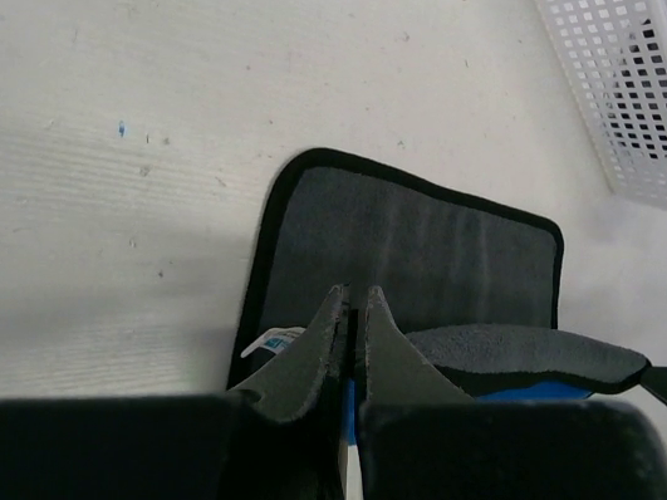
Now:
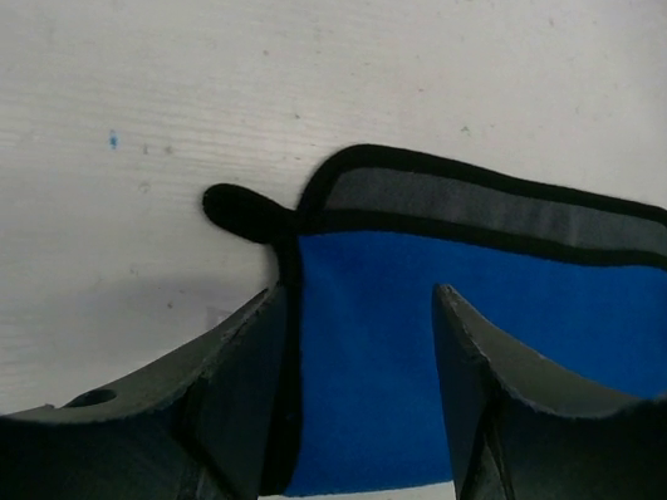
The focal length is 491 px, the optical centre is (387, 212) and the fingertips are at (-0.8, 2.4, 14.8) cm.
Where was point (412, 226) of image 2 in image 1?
[359, 219]
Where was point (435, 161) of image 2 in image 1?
[377, 166]
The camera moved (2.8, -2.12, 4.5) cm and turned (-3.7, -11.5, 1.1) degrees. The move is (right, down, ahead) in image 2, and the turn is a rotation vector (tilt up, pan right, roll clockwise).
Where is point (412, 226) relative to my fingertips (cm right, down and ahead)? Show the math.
Same point in image 1: (359, 219)
Lens distortion: small
Without the rotation = (359, 219) rotated by (3.7, 11.5, -1.1) degrees = (458, 187)
Shift in x = 458 − 412 = 46 px
Pixels from centre = 458 − 387 = 71 px
Depth = (focal length × move right − pixels from centre × move ahead) / shift = (491 × 2.8 − 71 × 4.5) / 46 = (1374.8 − 319.5) / 46 = 1055.3 / 46 = 22.9 cm
Right of the camera = (x − centre x) × depth / focal length = (412 − 387) × 22.9 / 491 = 1.2 cm
Down from the camera = (y − centre y) × depth / focal length = (226 − 212) × 22.9 / 491 = 0.7 cm
Offset = (right, down, depth) − fingertips = (1.2, 0.7, 22.9) − (-0.8, 2.4, 14.8) = (2.0, -1.7, 8.1) cm
Is that point where the fingertips would close? no
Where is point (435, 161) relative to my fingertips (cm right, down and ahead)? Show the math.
Same point in image 1: (377, 166)
Lens distortion: small
Without the rotation = (377, 166) rotated by (3.7, 11.5, -1.1) degrees = (476, 132)
Shift in x = 476 − 435 = 41 px
Pixels from centre = 476 − 387 = 89 px
Depth = (focal length × move right − pixels from centre × move ahead) / shift = (491 × 2.8 − 89 × 4.5) / 41 = (1374.8 − 400.5) / 41 = 974.3 / 41 = 23.8 cm
Right of the camera = (x − centre x) × depth / focal length = (435 − 387) × 23.8 / 491 = 2.3 cm
Down from the camera = (y − centre y) × depth / focal length = (161 − 212) × 23.8 / 491 = -2.5 cm
Offset = (right, down, depth) − fingertips = (2.3, -2.5, 23.8) − (-0.8, 2.4, 14.8) = (3.1, -4.9, 9.0) cm
Is that point where the fingertips would close? no
